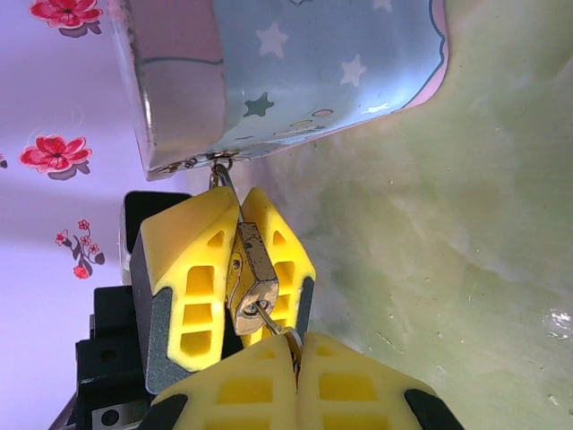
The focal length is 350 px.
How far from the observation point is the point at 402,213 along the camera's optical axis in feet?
0.389

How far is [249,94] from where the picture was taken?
0.241 feet

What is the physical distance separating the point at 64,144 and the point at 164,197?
599mm

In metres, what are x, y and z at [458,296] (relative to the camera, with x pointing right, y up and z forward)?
(0.051, -0.024, 0.103)

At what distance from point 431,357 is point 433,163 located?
0.068 metres

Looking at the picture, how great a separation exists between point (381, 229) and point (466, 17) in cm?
7.2

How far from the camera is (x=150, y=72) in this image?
63 mm

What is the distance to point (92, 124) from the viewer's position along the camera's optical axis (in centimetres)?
68.5

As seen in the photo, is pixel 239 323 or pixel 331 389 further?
pixel 239 323

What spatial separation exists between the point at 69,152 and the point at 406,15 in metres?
0.749

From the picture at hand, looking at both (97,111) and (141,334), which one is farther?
(97,111)

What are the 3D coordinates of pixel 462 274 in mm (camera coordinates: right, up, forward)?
(50, -17, 100)

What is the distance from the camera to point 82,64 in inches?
26.53

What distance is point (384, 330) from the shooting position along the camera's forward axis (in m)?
0.145

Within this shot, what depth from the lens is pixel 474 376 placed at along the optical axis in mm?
104

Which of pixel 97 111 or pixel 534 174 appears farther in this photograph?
pixel 97 111

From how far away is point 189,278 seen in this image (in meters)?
0.115

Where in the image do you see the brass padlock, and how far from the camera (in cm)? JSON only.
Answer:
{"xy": [253, 269], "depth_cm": 10.6}

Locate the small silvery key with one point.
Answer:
(275, 327)
